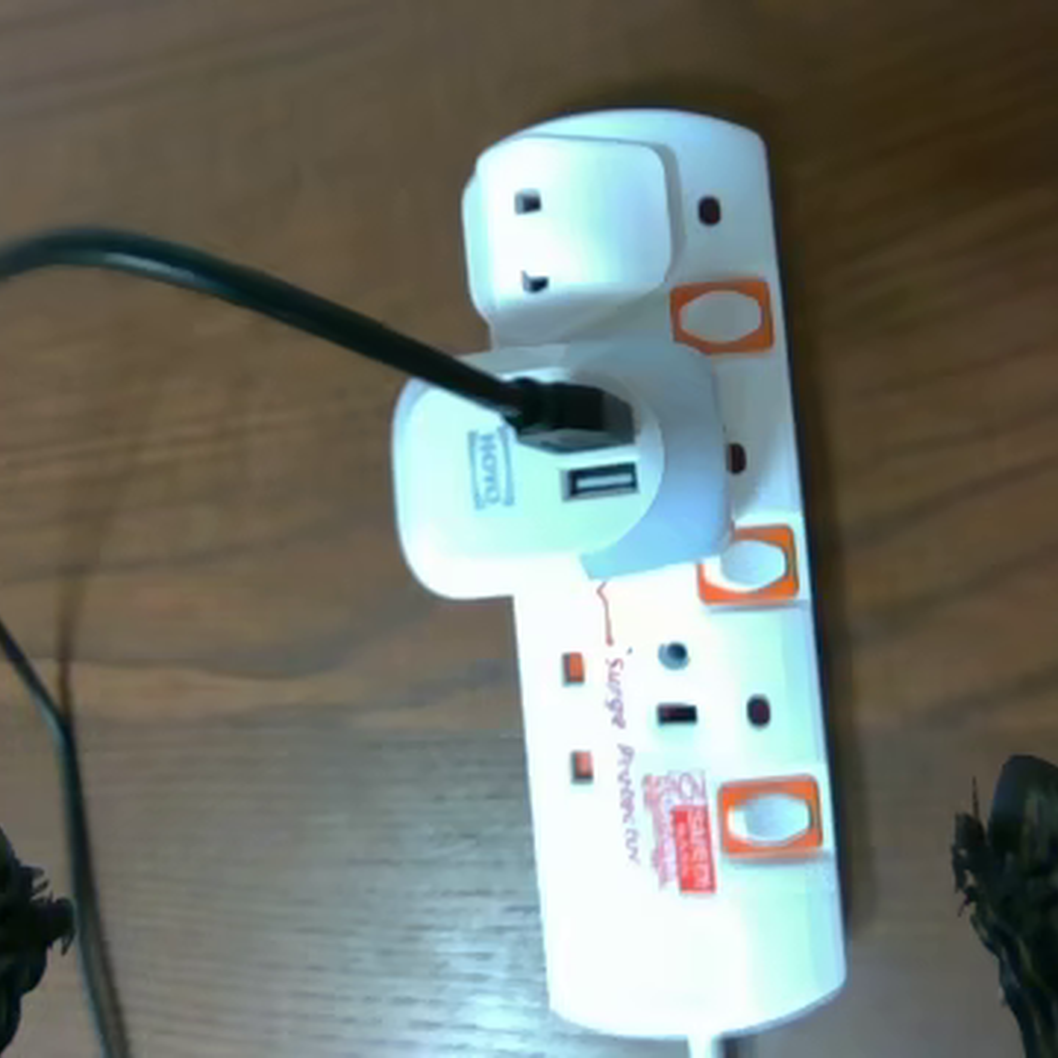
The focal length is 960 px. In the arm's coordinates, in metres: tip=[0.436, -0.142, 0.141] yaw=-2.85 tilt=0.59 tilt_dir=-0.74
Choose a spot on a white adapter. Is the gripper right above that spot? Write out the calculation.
White adapter: pixel (636, 539)
Going straight down, the gripper lands at: (647, 719)
Error right in the picture ≈ 0.003 m
Error up in the picture ≈ 0.038 m
Picture right, in the arm's axes = (cos(yaw), sin(yaw)) = (cos(-2.85), sin(-2.85)) = (-0.958, -0.287)
Picture up, in the arm's axes = (-sin(yaw), cos(yaw)) = (0.287, -0.958)
Move = error right × picture right + error up × picture up = 0.003 × (-0.958, -0.287) + 0.038 × (0.287, -0.958) = (0.008, -0.037) m
Goal = tip + move = (0.436, -0.142) + (0.008, -0.037) = (0.444, -0.179) m
Length of the move = √(0.008² + (-0.037)²) = 0.038 m
Lined up (within 0.02 m)? 0.038 ≥ 0.02, so no
